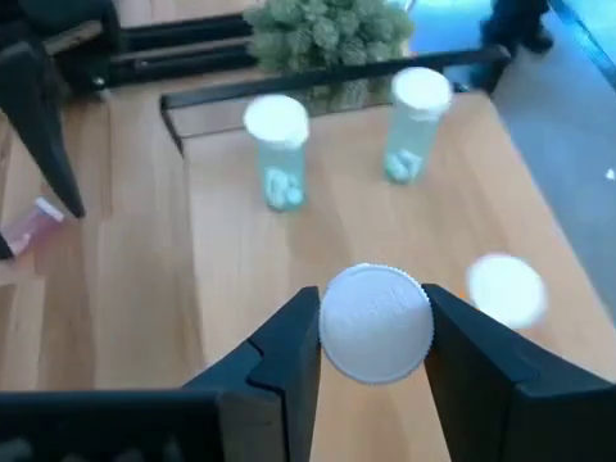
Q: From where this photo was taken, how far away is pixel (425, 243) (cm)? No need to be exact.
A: approx. 22 cm
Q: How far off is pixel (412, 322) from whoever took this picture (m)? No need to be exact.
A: approx. 0.09 m
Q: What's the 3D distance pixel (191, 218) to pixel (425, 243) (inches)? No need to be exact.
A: approx. 5 in
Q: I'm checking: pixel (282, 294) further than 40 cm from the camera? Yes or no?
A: no
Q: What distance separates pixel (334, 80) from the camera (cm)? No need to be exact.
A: approx. 23 cm
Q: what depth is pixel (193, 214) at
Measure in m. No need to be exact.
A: approx. 0.23 m
